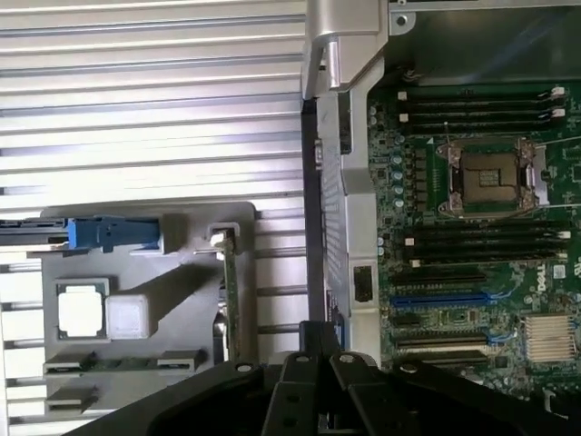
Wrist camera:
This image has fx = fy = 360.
1. From this vantage point, how far off is the gpu @ [227, 290]?
about 0.285 meters
2. the spot at pixel [321, 212] vs the spot at pixel [130, 240], which is further away
the spot at pixel [321, 212]
3. From the camera, how far is the spot at pixel [183, 74]?
about 0.366 meters
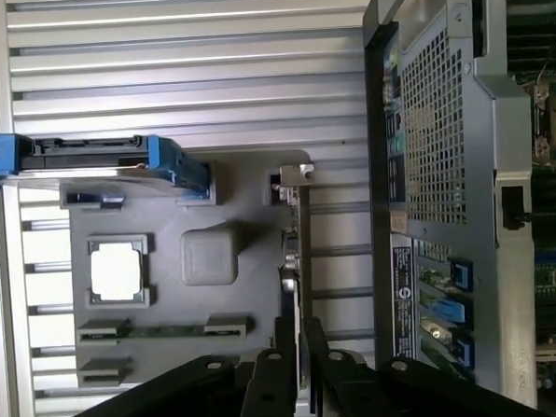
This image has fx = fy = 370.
4. From this vantage point, how far off is the spot at pixel [290, 200]?
about 0.256 meters
5. the spot at pixel [491, 223] vs the spot at pixel [111, 331], which is further away
the spot at pixel [111, 331]
6. From the camera, how far is the grey parts tray @ [242, 292]?
about 0.330 meters
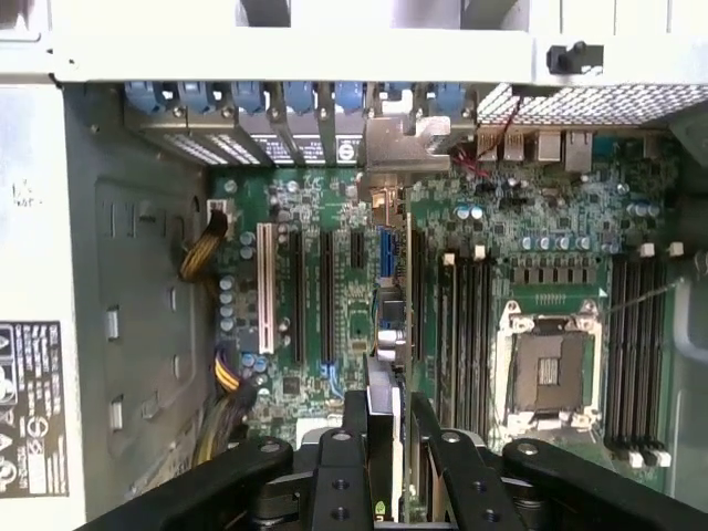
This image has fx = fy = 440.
7. From this vantage point, how far off is the gpu @ [383, 383]?
about 0.141 meters
8. the spot at pixel [697, 357] vs the spot at pixel [388, 74], which is further away
the spot at pixel [697, 357]
9. From the camera, how far is the spot at pixel [485, 169]?
about 0.295 meters
